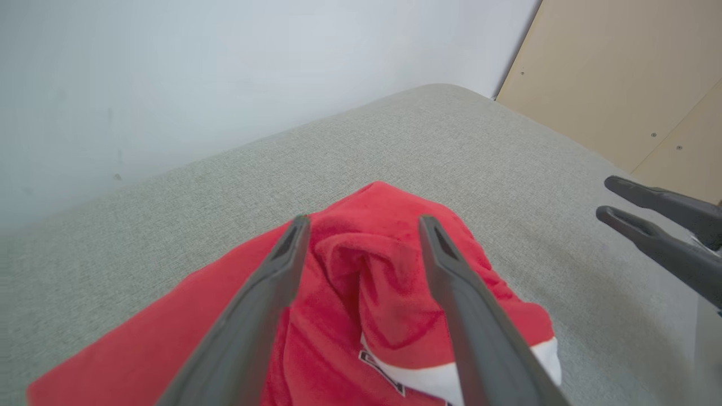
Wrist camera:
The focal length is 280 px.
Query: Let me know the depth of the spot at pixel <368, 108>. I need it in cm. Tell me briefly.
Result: Depth: 43.2 cm.
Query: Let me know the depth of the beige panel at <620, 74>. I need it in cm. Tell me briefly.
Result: Depth: 81.9 cm.
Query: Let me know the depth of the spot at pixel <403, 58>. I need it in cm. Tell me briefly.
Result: Depth: 63.9 cm.
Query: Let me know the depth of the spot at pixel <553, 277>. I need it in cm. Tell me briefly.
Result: Depth: 23.6 cm.
